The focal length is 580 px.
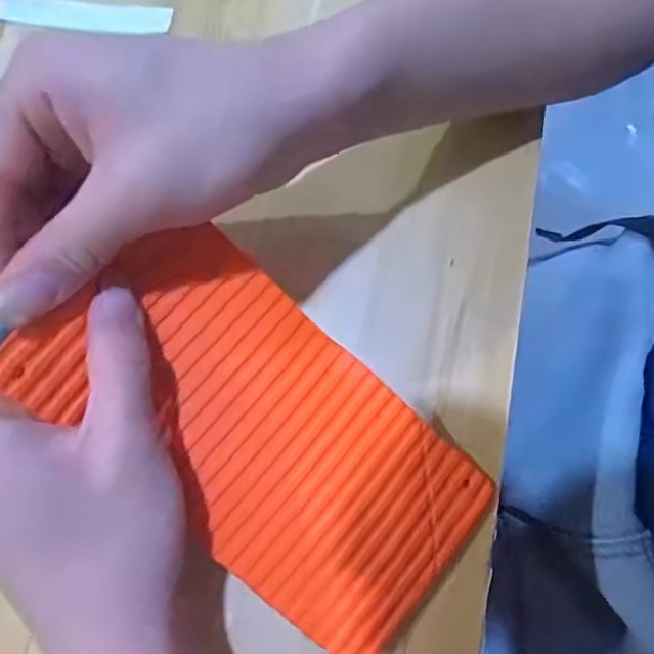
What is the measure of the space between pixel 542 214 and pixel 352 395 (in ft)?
1.557

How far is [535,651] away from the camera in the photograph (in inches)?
12.47

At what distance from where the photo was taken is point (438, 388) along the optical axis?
0.899 ft

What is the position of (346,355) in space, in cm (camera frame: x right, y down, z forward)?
(0.8, 1.2, 24.7)

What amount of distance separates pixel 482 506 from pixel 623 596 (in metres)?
0.123

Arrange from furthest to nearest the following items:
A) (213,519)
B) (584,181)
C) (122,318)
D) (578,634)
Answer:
(584,181), (578,634), (213,519), (122,318)

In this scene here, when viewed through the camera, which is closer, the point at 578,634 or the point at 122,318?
the point at 122,318

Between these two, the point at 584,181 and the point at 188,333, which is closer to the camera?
the point at 188,333

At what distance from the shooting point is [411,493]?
246 millimetres

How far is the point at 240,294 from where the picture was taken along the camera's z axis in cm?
23.8

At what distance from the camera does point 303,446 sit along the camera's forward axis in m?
0.238

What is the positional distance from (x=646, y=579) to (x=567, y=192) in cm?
43.7

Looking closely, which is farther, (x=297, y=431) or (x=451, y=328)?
(x=451, y=328)

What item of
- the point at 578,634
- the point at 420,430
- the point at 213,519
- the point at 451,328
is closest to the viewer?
the point at 213,519

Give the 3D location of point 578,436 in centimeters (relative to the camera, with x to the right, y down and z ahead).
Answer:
(15.3, 6.7, 34.9)

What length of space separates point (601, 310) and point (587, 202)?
28.5cm

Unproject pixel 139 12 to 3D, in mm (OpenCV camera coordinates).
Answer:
(-106, -179, 329)

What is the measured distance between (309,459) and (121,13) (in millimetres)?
274

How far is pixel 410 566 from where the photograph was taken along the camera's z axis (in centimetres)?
24.0

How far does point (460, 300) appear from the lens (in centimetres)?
28.4

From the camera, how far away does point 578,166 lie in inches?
24.43

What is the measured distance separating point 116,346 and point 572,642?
291mm

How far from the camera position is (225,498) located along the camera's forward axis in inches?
8.98
